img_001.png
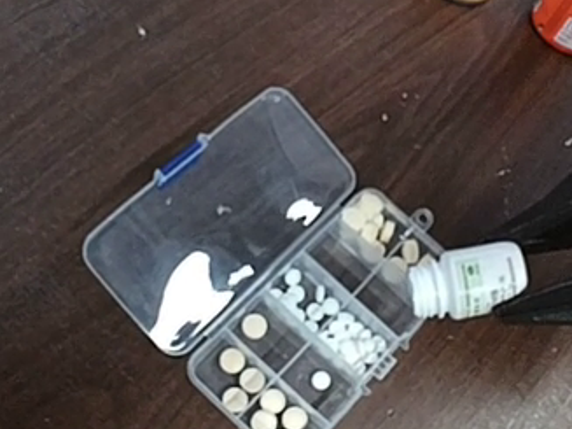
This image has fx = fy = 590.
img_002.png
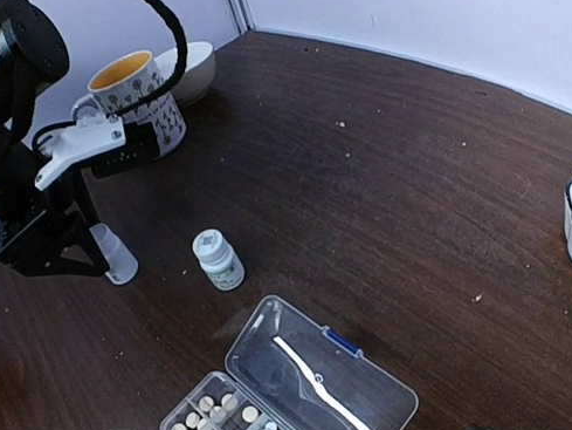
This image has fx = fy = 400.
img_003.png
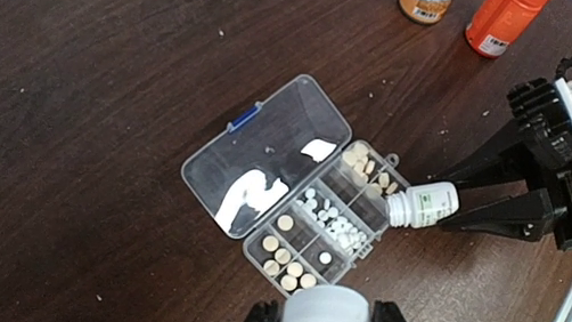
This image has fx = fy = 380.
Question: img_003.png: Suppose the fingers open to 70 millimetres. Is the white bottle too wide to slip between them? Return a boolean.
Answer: false

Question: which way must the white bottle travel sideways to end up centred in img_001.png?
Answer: left

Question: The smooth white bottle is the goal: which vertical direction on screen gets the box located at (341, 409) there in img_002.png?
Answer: up

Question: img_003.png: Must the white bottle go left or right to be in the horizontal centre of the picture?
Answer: left

